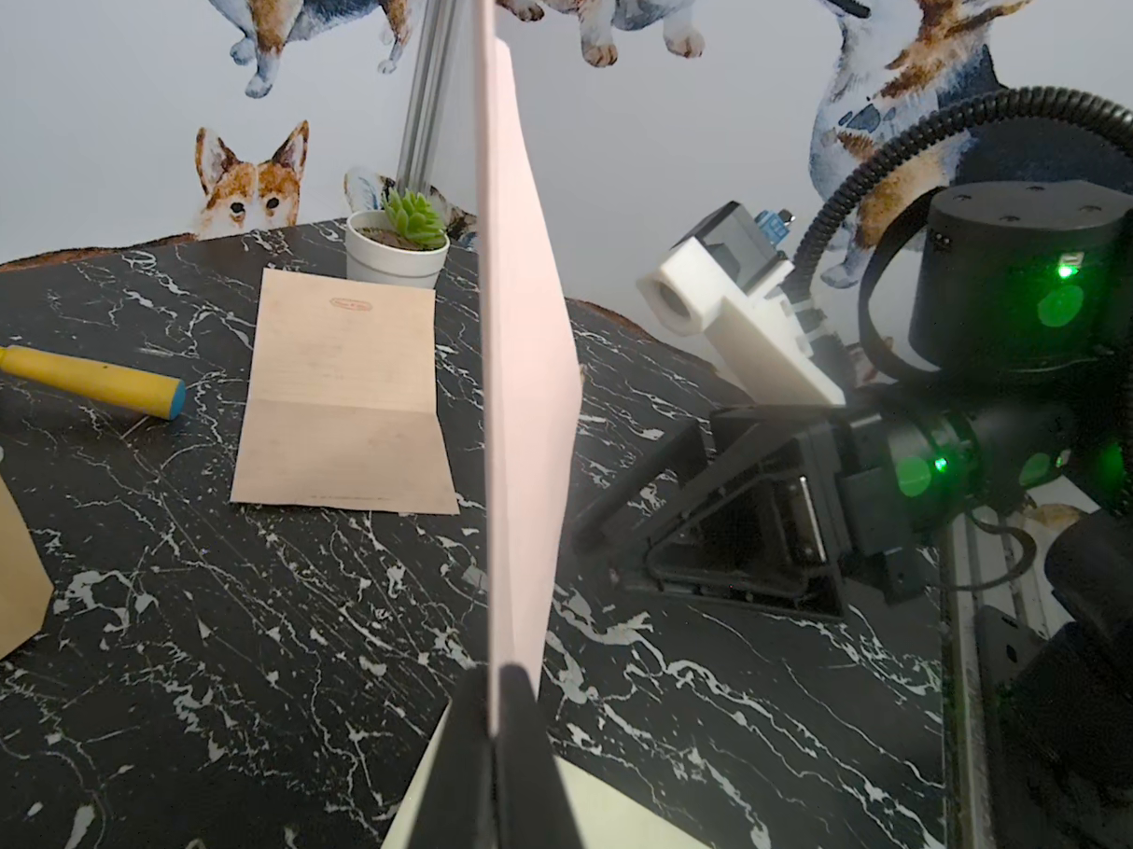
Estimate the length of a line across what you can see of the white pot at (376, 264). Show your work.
Physical size ≈ 8.5 cm
Opposite edges: (345, 242), (445, 254)
Size in pixels = √((445 − 345)² + (254 − 242)²) = 101 px
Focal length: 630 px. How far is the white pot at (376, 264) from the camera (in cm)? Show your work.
Distance = focal length × physical size ÷ size in pixels = 630 × 8.5 ÷ 101 = 53.0 cm
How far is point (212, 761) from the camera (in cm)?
25.1
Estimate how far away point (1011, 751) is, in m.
0.352
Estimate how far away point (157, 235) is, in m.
0.631
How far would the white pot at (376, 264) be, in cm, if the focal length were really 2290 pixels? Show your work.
Distance = focal length × physical size ÷ size in pixels = 2290 × 8.5 ÷ 101 = 192.7 cm
